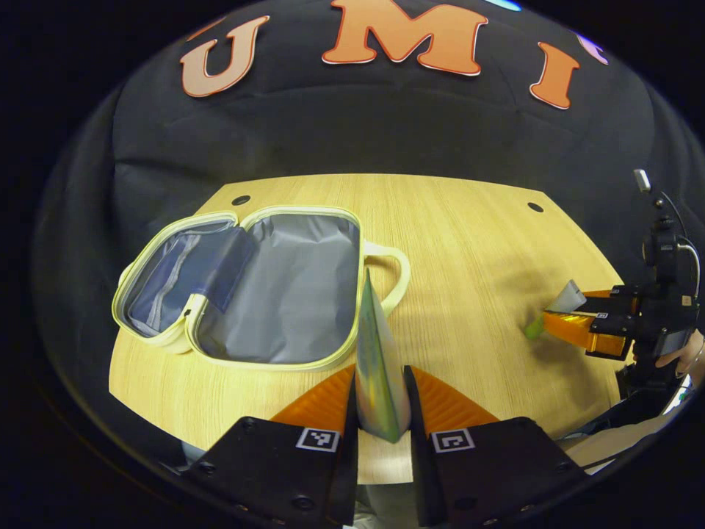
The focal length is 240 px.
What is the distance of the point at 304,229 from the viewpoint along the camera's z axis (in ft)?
1.412

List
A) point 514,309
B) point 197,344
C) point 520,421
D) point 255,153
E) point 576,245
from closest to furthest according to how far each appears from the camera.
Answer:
1. point 520,421
2. point 197,344
3. point 514,309
4. point 576,245
5. point 255,153

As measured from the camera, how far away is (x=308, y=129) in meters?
0.553

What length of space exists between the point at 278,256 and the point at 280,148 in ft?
1.389

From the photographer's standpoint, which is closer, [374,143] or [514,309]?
[514,309]

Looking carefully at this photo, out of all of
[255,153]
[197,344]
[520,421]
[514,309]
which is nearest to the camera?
[520,421]

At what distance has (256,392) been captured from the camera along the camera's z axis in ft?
0.776

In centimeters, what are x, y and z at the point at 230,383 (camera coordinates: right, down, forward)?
(-16.7, 17.3, 24.3)

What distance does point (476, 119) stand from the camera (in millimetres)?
455

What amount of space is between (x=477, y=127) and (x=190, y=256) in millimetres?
776

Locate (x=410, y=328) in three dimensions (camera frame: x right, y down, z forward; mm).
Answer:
(78, 98, 300)

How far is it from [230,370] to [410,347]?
0.246 meters

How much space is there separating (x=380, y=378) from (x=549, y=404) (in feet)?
0.997

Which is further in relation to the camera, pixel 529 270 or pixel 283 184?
pixel 283 184

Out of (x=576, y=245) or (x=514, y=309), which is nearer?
(x=514, y=309)

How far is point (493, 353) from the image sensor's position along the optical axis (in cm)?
25.6

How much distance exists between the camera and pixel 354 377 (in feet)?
0.391

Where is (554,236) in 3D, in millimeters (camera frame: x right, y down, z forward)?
(513, -88, 434)

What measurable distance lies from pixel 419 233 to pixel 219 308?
38.8 cm

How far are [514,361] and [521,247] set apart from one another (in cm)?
29.7

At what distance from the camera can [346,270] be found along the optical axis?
37.5 centimetres

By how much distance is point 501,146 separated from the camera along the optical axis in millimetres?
507

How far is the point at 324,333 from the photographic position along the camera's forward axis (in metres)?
0.299
